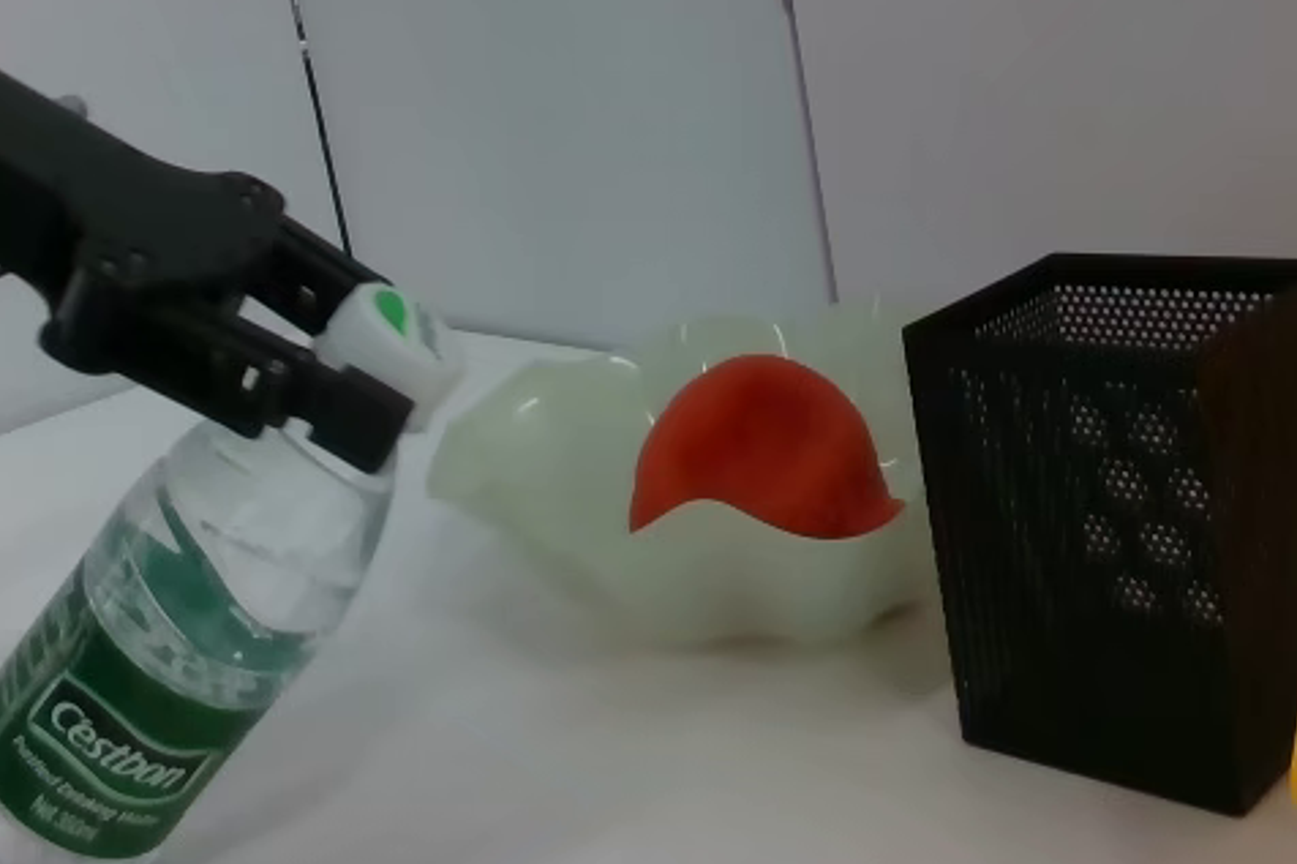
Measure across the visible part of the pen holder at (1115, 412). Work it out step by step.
Real size ≈ 13.0 cm
Edges: (1111, 257), (1111, 780)
Apparent size = 780 - 257 = 523 px
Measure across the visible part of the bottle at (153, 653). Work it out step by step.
Real size ≈ 5.4 cm
Edges: (62, 587), (252, 725)
Apparent size = √((252 - 62)² + (725 - 587)²) = 235 px
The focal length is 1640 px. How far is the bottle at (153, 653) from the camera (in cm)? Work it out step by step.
Depth = focal length · real size / apparent size = 1640 · 5.4 / 235 = 37.7 cm
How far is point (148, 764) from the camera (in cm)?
37.4
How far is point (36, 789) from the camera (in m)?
0.377
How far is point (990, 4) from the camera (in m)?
0.611
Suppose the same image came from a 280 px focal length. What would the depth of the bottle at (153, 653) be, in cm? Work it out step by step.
Depth = focal length · real size / apparent size = 280 · 5.4 / 235 = 6.4 cm
